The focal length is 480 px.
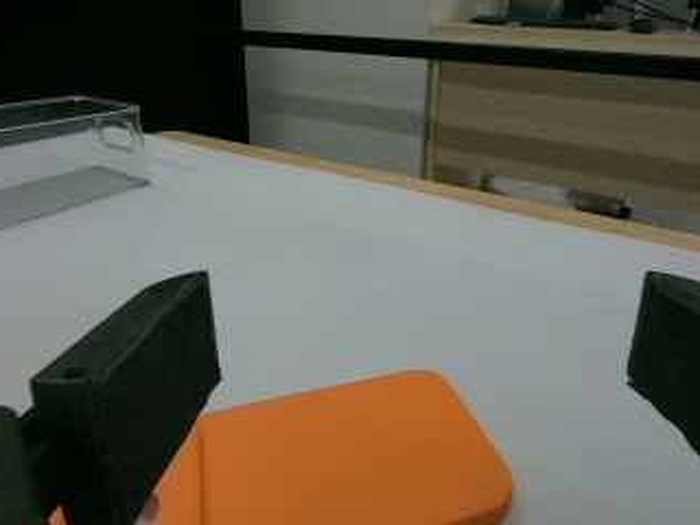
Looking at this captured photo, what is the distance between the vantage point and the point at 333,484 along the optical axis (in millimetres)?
170

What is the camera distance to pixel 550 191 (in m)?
1.930

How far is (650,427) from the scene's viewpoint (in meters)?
0.200

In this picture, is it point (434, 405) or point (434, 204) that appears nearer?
point (434, 405)

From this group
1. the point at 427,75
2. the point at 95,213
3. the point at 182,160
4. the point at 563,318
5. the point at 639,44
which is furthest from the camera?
the point at 427,75

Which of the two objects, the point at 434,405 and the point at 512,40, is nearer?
the point at 434,405

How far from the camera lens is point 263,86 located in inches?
71.36

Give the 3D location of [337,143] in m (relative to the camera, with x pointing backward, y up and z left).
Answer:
(-1.739, 0.435, 0.041)

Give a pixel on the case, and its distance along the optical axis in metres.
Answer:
(355, 449), 0.183 metres

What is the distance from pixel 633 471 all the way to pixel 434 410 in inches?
3.22

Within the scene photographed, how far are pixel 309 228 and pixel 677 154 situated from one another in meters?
1.238

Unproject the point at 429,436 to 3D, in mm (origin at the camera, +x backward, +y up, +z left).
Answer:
(-187, -69, -32)

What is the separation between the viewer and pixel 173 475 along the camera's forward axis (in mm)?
173

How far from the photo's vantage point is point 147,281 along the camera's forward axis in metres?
0.316

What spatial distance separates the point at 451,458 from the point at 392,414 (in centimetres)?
3.1

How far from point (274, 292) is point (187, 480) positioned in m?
0.146

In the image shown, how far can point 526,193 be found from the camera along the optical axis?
1.938 m

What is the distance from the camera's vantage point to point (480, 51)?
1053 millimetres
